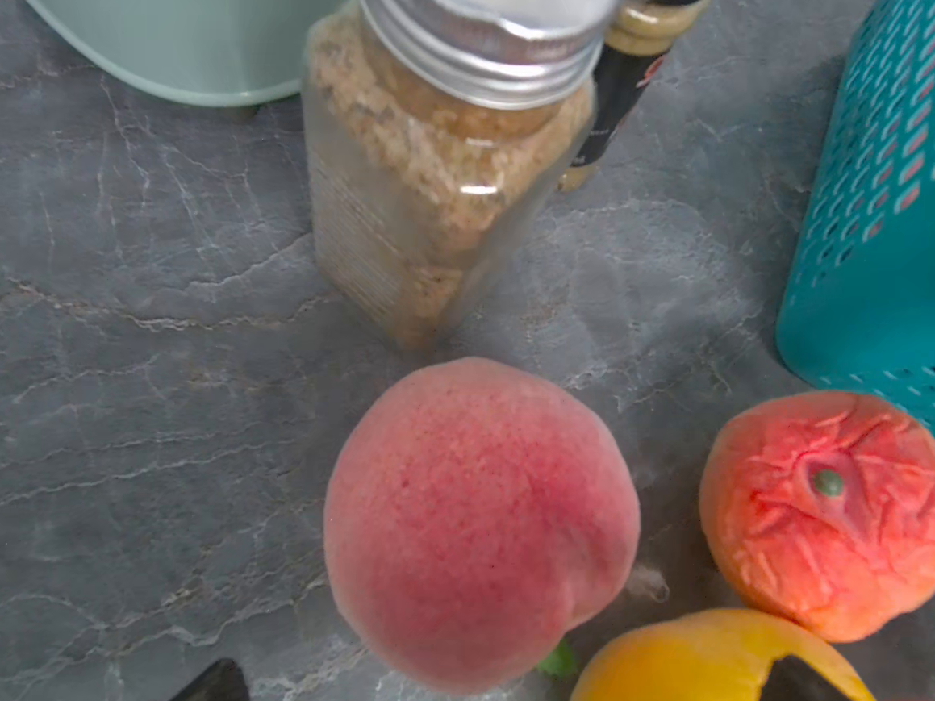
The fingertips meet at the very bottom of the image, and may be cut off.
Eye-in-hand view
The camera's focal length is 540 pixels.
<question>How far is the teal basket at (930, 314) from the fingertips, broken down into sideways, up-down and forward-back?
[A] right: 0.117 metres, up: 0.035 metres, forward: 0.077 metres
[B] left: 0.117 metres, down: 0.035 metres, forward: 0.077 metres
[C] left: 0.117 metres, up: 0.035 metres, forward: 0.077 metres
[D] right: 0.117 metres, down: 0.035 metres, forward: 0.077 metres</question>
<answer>[A]</answer>
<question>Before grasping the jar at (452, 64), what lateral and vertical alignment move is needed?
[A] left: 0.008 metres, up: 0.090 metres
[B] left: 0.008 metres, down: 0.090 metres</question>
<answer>[A]</answer>
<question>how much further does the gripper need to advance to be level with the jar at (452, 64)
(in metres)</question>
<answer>0.030 metres</answer>
